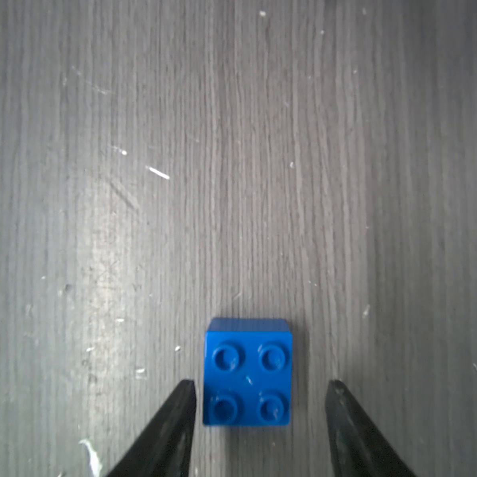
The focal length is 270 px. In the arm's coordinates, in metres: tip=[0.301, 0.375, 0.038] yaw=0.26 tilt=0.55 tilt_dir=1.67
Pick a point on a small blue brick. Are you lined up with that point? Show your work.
Small blue brick: at (247, 371)
Where the gripper would land: (270, 393)
Offset right in the image ≈ -0.008 m
Offset up in the image ≈ 0.007 m
Image right, in the arm's axes = (cos(yaw), sin(yaw)) = (cos(0.26), sin(0.26)) = (0.966, 0.257)
Image up, in the arm's axes = (-sin(yaw), cos(yaw)) = (-0.257, 0.966)
Move = offset right · image right + offset up · image up = -0.008 · (0.966, 0.257) + 0.007 · (-0.257, 0.966) = (-0.010, 0.005) m
Goal = tip + move = (0.301, 0.375) + (-0.010, 0.005) = (0.291, 0.380) m
Distance to move = √((-0.010)² + 0.005²) = 0.011 m
Lined up (within 0.02 m)? 0.011 < 0.02, so yes
